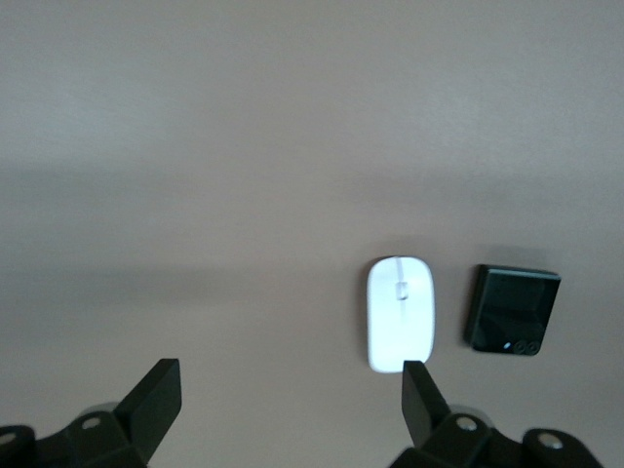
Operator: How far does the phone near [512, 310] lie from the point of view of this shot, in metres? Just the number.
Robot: 0.353
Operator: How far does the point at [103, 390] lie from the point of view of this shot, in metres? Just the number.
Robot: 0.345
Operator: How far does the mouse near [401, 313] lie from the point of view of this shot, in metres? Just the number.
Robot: 0.328
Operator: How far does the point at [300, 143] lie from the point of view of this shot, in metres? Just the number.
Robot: 0.311
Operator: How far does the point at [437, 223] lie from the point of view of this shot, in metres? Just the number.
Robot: 0.337
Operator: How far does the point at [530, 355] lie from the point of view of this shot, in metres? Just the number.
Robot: 0.365
